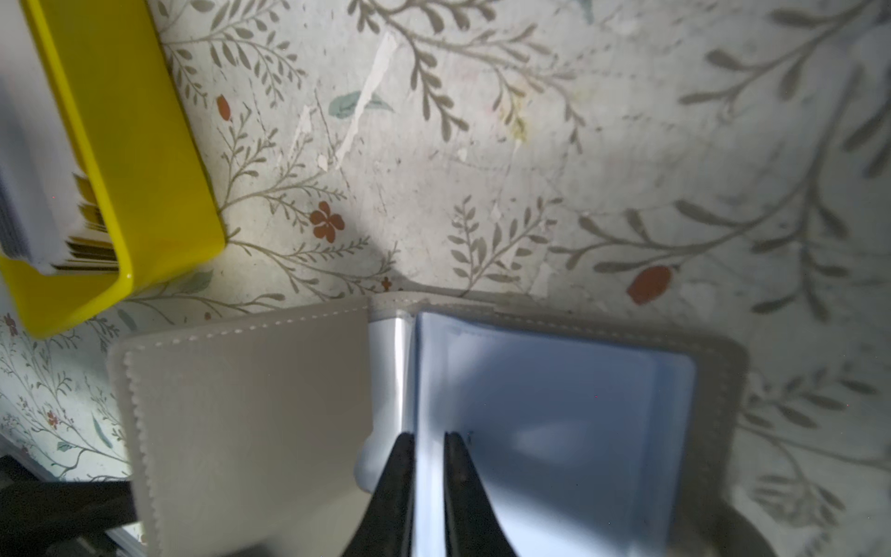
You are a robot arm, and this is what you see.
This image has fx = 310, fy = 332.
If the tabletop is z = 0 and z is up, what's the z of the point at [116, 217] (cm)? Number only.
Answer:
3.9
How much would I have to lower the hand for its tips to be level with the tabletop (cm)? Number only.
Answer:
1.7
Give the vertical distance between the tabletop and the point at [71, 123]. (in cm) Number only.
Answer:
4.1
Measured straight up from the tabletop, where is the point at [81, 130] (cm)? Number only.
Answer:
4.0
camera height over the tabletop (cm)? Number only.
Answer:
9.3
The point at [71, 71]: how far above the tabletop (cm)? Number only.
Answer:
3.7
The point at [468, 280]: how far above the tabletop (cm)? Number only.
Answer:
0.0
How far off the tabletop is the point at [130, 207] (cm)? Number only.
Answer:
3.4
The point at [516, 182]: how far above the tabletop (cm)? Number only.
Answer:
0.0
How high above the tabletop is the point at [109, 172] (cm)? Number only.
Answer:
3.7
